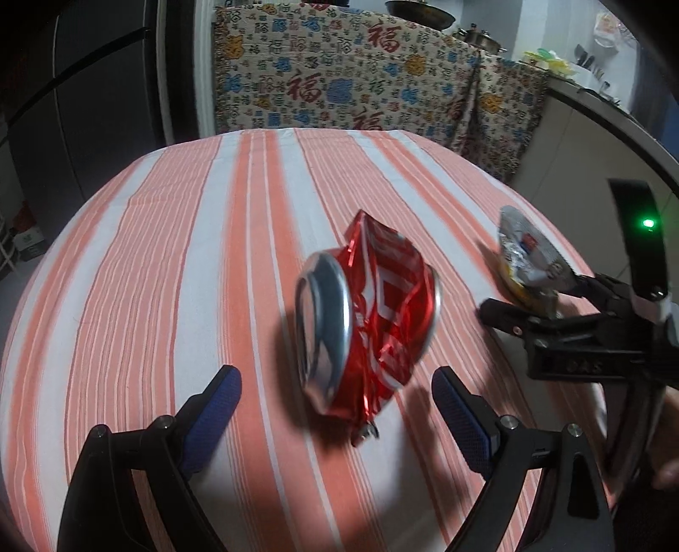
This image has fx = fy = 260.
depth at the spot at pixel (192, 276)	15.0cm.
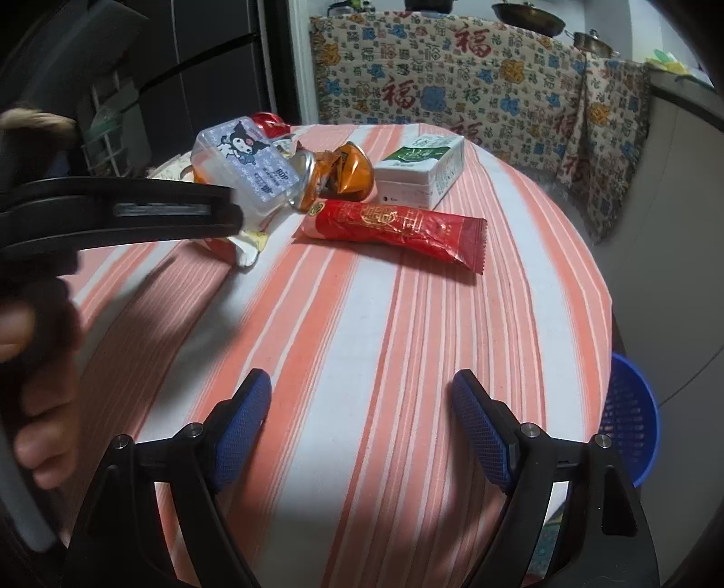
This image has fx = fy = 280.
depth at the spot at pixel (260, 139)	17.5cm.
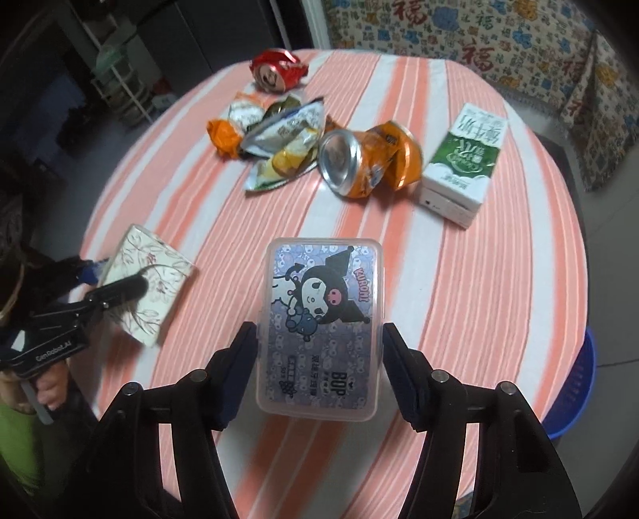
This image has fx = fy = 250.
depth at the spot at pixel (413, 94)	23.2cm.
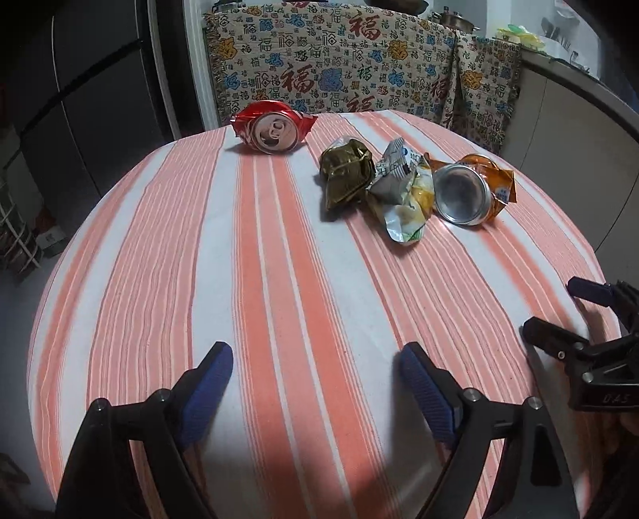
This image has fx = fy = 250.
depth at the spot at pixel (314, 470)	8.0cm.
